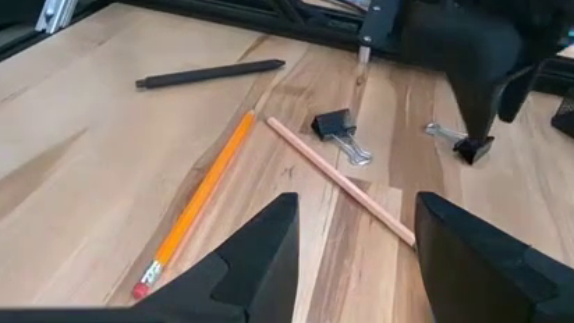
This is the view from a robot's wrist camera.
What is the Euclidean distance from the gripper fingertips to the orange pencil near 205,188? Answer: approximately 20 cm
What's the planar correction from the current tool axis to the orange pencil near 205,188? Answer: left 9 cm / down 8 cm
